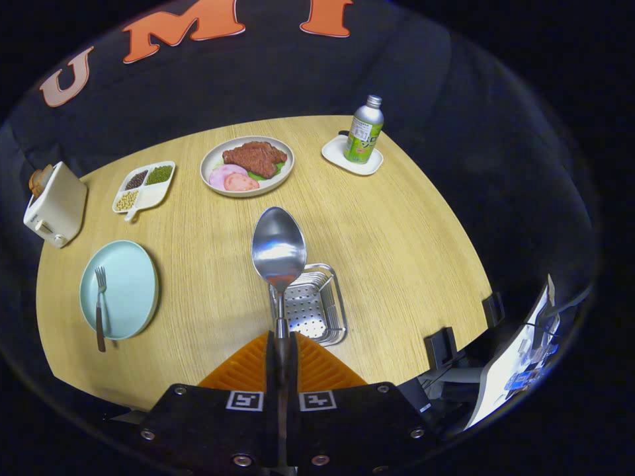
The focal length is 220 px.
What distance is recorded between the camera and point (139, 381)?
0.625ft

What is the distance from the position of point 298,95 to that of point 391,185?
411 mm

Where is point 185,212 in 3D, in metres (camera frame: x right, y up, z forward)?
(-0.256, 0.061, 0.367)

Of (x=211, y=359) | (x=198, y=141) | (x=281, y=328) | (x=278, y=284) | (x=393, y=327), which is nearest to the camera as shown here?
(x=281, y=328)

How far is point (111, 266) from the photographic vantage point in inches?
10.68

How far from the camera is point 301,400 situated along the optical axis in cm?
5.8

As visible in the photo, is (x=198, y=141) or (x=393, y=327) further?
(x=198, y=141)

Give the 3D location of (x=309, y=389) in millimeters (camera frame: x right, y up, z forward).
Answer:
(0, -76, 73)

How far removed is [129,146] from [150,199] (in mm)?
364

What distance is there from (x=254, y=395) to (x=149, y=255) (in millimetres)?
386

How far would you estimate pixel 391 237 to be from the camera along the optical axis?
39.1 centimetres

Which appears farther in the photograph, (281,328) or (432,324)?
(432,324)

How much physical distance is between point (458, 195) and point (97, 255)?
1064 mm

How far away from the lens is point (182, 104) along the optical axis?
40.8cm

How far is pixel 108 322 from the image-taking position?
21.5 cm

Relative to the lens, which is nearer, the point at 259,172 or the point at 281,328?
the point at 281,328

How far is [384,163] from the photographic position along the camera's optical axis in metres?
0.494

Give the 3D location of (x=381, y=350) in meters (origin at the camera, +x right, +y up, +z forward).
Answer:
(0.112, -0.203, 0.294)

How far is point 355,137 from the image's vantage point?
426 mm

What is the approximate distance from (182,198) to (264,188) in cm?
18.3

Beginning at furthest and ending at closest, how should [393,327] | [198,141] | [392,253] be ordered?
[198,141]
[392,253]
[393,327]

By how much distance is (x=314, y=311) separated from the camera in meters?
0.302

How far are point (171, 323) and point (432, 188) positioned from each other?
0.633 meters
